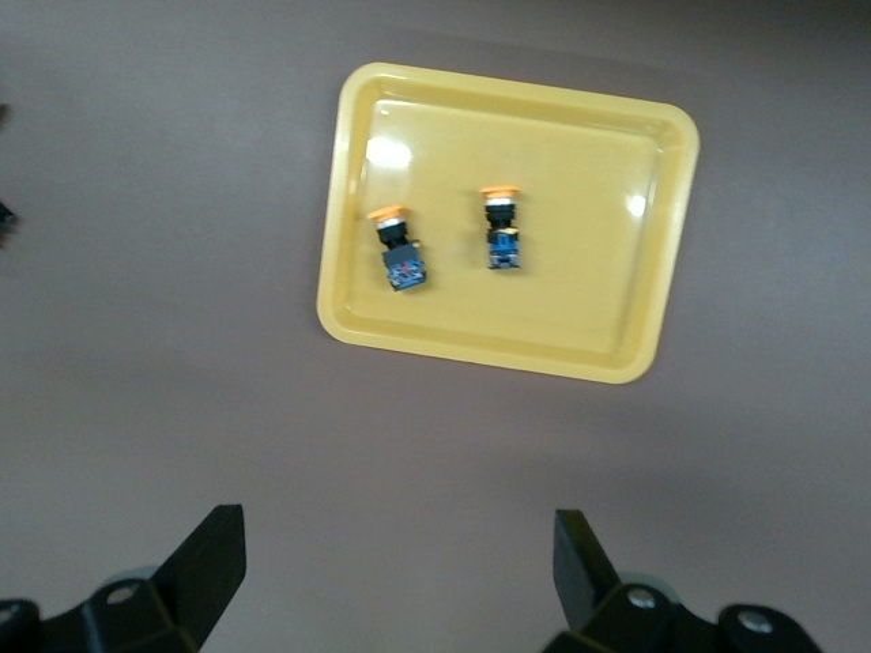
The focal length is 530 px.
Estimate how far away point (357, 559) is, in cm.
58.6
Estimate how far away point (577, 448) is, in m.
0.555
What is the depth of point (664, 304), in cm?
51.2
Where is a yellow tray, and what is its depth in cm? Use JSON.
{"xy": [600, 163], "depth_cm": 51.0}
